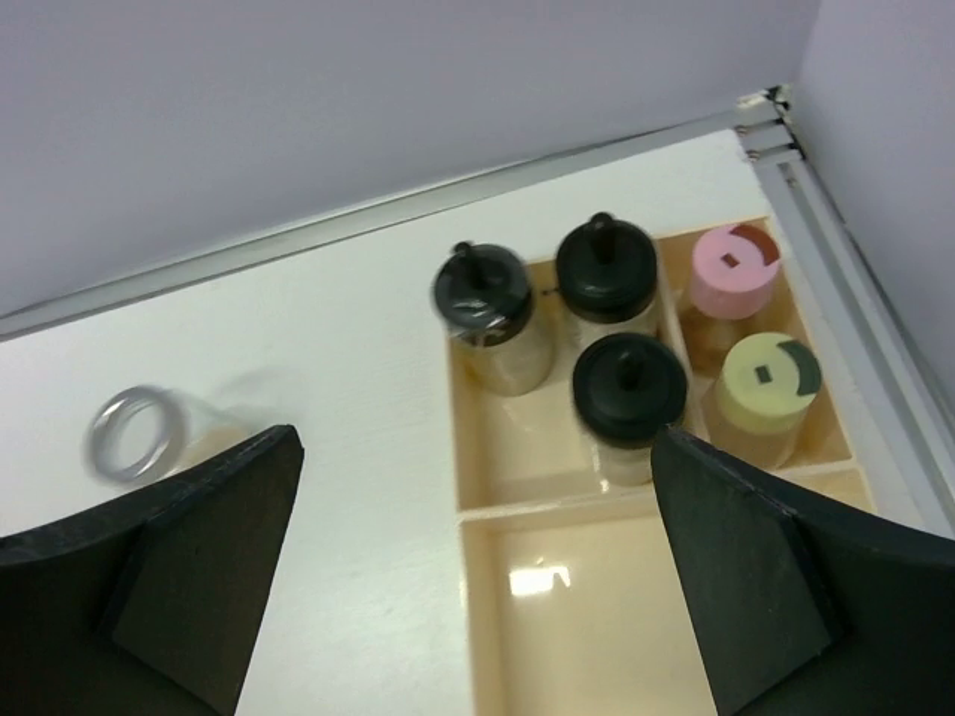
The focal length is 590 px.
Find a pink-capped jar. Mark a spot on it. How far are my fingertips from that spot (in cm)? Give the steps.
Where the fingertips would meet: pixel (472, 438), depth ≈ 14.9 cm
Pink-capped jar: pixel (731, 269), depth ≈ 32.9 cm
Ahead = object depth - fingertip depth = 32.9 - 14.9 = 18.0 cm
Right of the fingertips ≈ 14.6 cm
Down from the fingertips ≈ -6.9 cm
Distance = sqrt(ahead^2 + right^2 + down^2) = sqrt(18.0^2 + 14.6^2 + (-6.9)^2) = 24.2 cm
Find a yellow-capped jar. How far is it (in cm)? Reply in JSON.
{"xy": [764, 381], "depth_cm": 29.9}
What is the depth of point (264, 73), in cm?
43.9
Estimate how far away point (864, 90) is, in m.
0.423
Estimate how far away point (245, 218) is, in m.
0.578
